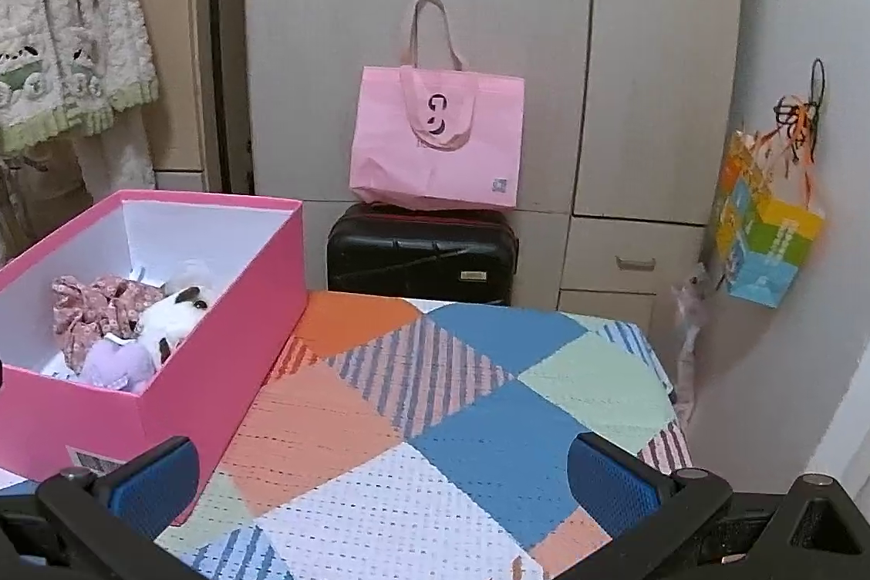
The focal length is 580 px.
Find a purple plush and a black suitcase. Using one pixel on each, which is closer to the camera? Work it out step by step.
Purple plush: at (113, 365), depth ≈ 34.8 cm
Black suitcase: at (379, 251), depth ≈ 106.1 cm
Compare the depths: 34.8 < 106.1
Answer: purple plush
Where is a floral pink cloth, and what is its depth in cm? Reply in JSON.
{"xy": [105, 306], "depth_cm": 43.9}
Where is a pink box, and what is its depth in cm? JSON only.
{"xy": [45, 424], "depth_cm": 30.2}
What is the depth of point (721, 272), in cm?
114.9
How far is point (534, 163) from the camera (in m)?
1.17
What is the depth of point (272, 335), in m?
0.47
